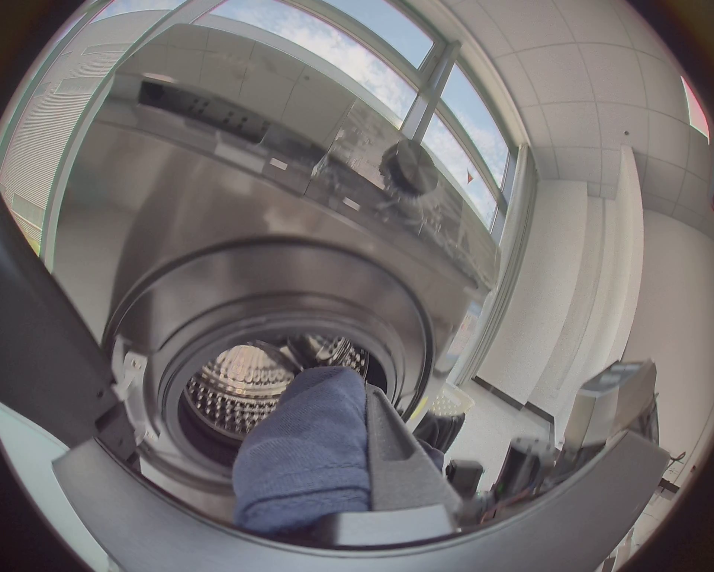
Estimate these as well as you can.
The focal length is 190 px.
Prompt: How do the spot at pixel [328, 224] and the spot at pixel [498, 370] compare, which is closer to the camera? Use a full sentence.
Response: In the depth comparison of the spot at pixel [328, 224] and the spot at pixel [498, 370], the closer one is the spot at pixel [328, 224].

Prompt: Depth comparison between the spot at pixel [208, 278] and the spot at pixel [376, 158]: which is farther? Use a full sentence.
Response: Of the spot at pixel [208, 278] and the spot at pixel [376, 158], the more remote from the camera is the spot at pixel [376, 158].

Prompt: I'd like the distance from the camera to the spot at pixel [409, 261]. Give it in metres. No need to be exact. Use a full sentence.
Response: The z-distance from the camera to the spot at pixel [409, 261] is 0.21 m.

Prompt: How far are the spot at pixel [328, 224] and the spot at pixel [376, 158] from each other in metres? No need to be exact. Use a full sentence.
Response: Going straight from the spot at pixel [328, 224] to the spot at pixel [376, 158] covers 0.07 m.

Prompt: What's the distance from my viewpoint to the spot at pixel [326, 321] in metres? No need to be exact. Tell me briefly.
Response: The spot at pixel [326, 321] sits 0.18 m from the camera.

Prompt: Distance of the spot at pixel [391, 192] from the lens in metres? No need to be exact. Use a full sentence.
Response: The spot at pixel [391, 192] lies at roughly 0.16 m from the camera.

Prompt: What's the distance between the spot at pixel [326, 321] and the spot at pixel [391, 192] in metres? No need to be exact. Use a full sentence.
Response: Going straight from the spot at pixel [326, 321] to the spot at pixel [391, 192] covers 0.13 m.

